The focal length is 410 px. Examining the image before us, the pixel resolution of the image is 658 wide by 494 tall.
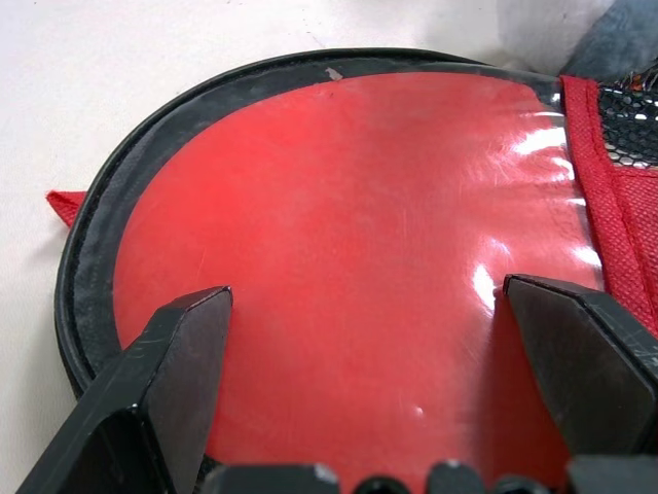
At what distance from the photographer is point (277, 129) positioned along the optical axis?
0.143 metres

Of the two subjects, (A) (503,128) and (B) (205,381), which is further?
(A) (503,128)

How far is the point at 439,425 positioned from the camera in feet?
0.294

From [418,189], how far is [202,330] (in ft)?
0.252

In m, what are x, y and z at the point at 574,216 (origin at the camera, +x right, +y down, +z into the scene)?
(0.072, -0.010, 0.117)

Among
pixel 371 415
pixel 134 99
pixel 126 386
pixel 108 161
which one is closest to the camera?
pixel 126 386

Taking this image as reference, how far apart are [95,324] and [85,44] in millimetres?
202

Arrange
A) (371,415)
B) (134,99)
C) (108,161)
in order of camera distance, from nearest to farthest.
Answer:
(371,415), (108,161), (134,99)

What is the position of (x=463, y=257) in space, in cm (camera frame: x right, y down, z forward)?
(3.7, 0.2, 11.2)

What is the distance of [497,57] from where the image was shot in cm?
19.9

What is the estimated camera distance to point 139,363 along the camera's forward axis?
0.065m

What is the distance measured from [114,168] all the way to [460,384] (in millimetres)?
123

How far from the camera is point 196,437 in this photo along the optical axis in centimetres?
7.4

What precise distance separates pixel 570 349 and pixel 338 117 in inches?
4.09

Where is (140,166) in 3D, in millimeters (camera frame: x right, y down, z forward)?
(-63, -28, 135)

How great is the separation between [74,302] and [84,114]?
0.126 m

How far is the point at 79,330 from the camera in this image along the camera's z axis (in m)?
0.102

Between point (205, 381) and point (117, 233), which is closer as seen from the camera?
point (205, 381)

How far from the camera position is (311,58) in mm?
163

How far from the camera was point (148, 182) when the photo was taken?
13.2 cm

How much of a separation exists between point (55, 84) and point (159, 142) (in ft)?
0.385

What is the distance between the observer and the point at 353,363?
3.85 inches

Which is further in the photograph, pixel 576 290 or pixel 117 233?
pixel 117 233
